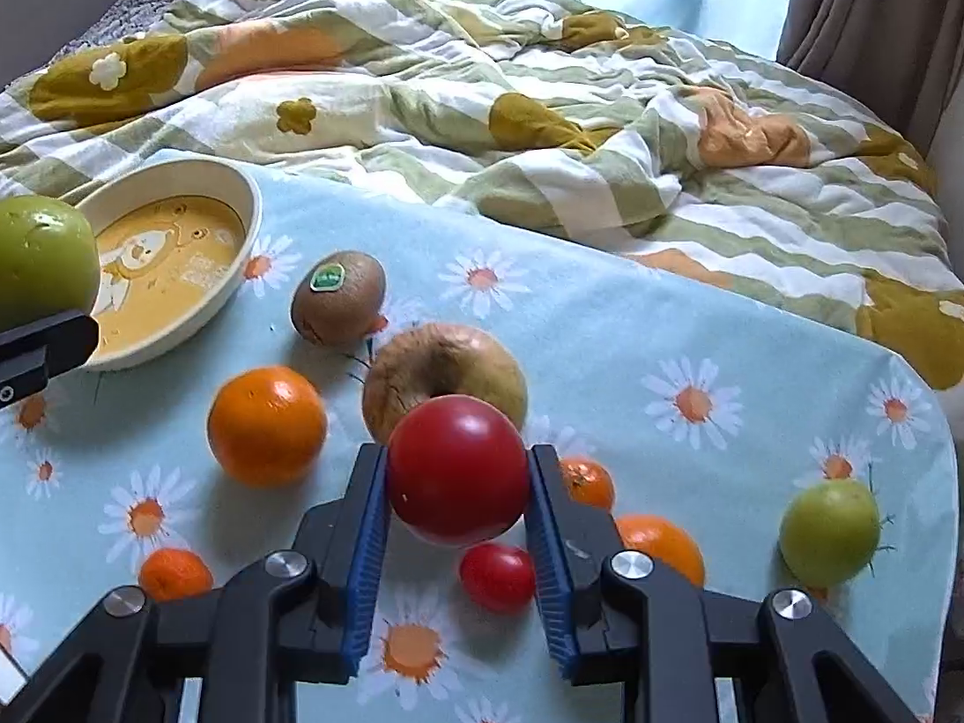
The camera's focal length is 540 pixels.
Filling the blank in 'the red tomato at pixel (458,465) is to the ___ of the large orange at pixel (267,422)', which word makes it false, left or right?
Left.
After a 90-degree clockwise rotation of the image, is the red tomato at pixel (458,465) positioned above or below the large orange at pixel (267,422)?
Below.
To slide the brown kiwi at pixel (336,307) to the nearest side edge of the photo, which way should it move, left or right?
Left.
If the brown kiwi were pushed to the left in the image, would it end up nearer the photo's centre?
No.
